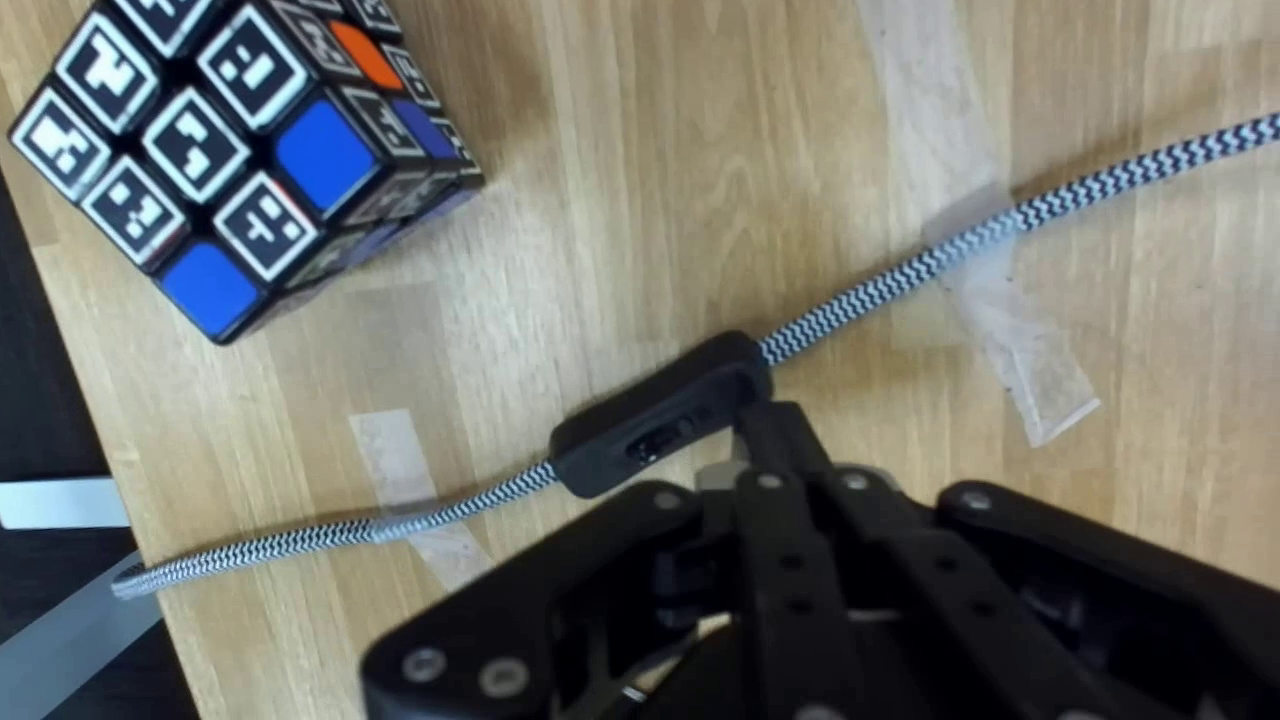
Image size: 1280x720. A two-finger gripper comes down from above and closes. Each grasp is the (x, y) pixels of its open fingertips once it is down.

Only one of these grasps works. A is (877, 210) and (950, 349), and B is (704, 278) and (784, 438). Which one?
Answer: B

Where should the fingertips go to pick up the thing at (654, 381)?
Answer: [[693, 303], [770, 430]]

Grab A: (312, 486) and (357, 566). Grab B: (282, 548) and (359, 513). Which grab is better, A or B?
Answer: A

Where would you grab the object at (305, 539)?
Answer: [[297, 487], [342, 572]]

